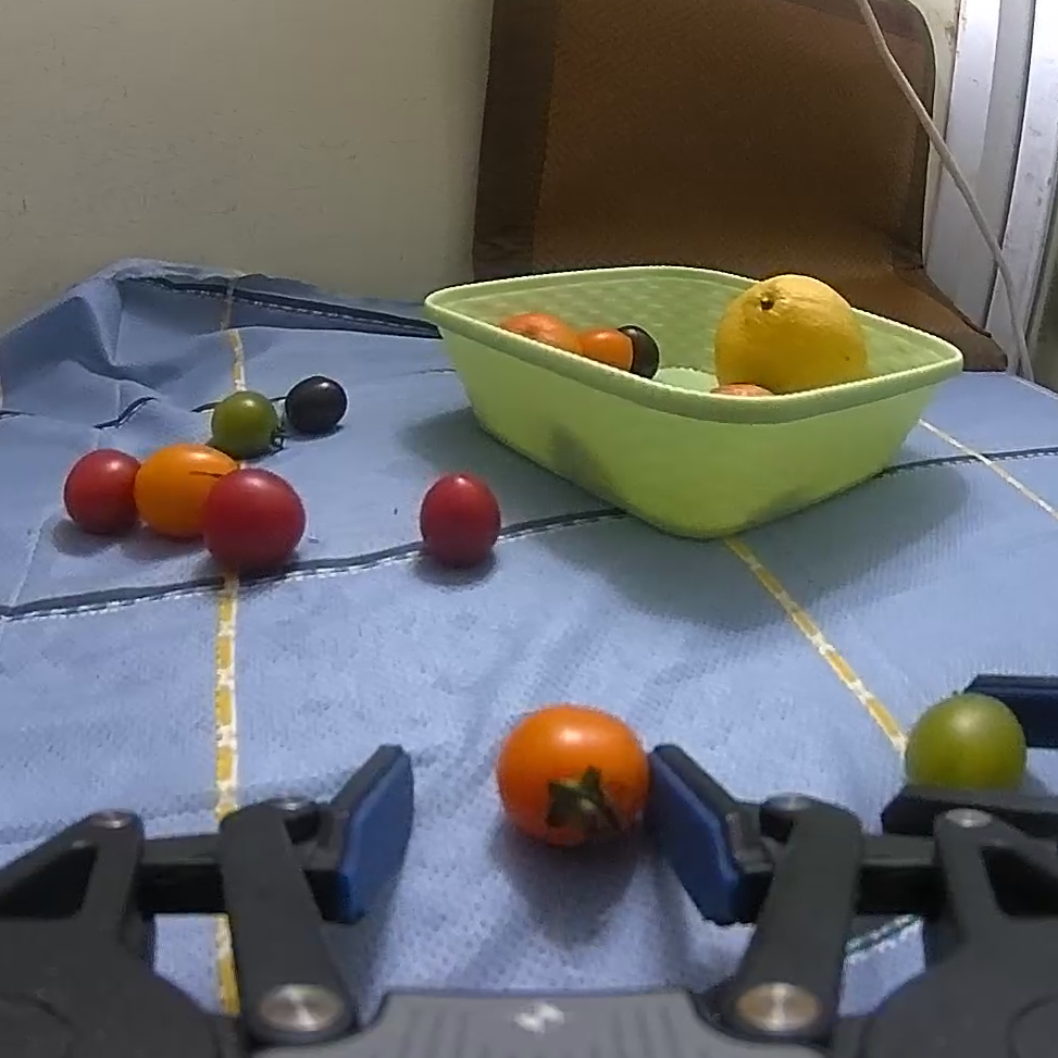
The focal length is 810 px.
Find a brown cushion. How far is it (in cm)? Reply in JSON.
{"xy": [696, 102], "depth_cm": 43.8}
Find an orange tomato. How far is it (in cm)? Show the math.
Pixel: (570, 774)
Endpoints: (497, 775), (648, 775)
Span in the image = 648 − 497 = 151 px
Physical span ≈ 2.7 cm
Depth = focal length × physical span / span in the image = 810 × 2.7 / 151 = 14.5 cm
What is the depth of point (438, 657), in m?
0.198
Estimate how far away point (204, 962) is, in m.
0.120
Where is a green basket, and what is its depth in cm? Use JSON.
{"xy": [691, 461], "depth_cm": 22.7}
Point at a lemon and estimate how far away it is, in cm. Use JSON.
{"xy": [787, 338], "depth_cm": 28.8}
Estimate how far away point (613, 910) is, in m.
0.138
